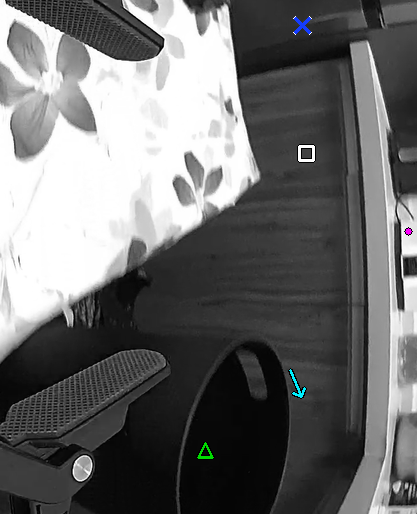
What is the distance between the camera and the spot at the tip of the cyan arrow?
About 82.0cm from the camera.
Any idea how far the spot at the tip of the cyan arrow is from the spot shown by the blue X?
86.0cm or so.
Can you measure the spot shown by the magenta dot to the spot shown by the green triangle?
Around 82.4cm, point to point.
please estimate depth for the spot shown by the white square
86.8cm from the camera.
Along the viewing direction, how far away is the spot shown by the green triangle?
About 43.3cm.
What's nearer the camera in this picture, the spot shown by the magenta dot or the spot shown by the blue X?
The spot shown by the blue X is nearer.
